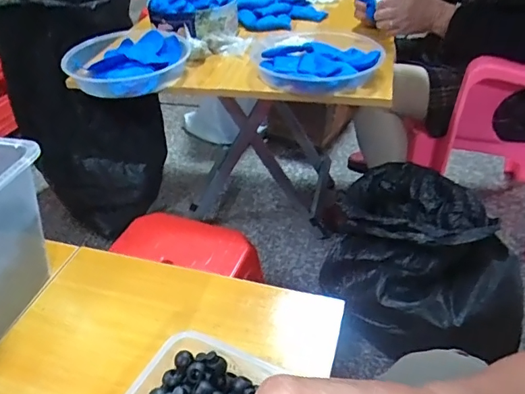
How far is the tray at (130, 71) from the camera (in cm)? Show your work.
Edges: (60, 64), (189, 56)
Real span ≈ 24.2 cm
Span in the image = √((189 - 60)² + (64 - 56)²) = 129 px
Focal length ≈ 470 px
Distance = focal length × real span / span in the image = 470 × 24.2 / 129 = 88.2 cm
